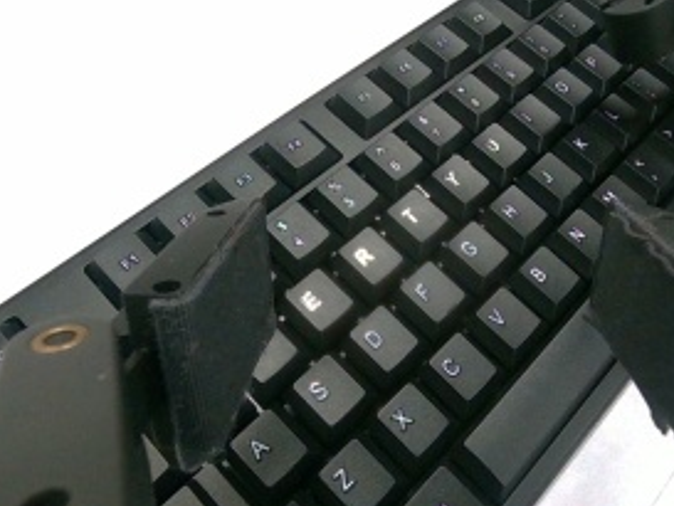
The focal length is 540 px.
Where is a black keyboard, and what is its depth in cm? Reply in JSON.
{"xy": [438, 176], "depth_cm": 16.1}
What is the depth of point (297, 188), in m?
0.159
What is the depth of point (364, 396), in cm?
13.2
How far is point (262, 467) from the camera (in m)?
0.122
